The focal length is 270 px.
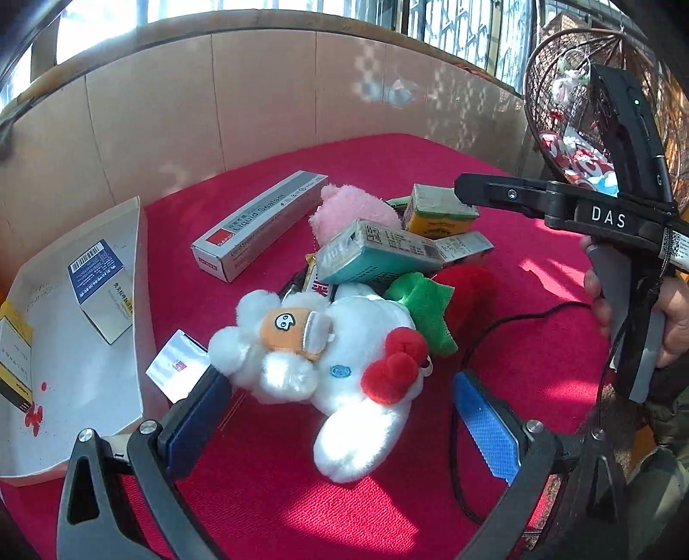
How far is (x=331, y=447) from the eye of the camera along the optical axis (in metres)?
0.093

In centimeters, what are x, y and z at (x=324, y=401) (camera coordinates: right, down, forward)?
(-0.7, 4.6, 10.5)

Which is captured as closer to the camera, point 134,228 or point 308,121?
point 134,228

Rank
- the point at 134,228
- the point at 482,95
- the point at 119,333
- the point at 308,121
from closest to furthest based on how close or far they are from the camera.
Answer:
1. the point at 119,333
2. the point at 134,228
3. the point at 308,121
4. the point at 482,95

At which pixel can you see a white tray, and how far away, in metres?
(138, 301), 0.153 metres

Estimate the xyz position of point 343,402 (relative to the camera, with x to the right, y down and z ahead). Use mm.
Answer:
(1, 46, 104)

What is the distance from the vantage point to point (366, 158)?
0.422 m

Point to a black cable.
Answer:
(456, 431)

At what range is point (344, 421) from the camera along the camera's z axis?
0.098m

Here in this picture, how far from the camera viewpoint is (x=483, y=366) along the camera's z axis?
0.539 ft

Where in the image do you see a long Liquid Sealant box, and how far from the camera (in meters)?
[258,223], 0.223 meters

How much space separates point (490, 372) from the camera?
0.527 feet

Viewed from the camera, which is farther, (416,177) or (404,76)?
(404,76)

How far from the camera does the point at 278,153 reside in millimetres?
439

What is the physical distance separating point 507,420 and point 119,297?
0.801 ft

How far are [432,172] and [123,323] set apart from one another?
1.524 ft

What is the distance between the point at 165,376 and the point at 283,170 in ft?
1.175

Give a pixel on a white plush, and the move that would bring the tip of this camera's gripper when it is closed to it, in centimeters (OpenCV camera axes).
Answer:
(357, 366), offset (0.7, -0.4, -2.3)

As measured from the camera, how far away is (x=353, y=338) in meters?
0.112

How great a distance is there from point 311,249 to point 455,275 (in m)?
0.135

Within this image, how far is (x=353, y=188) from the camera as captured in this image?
0.712 ft
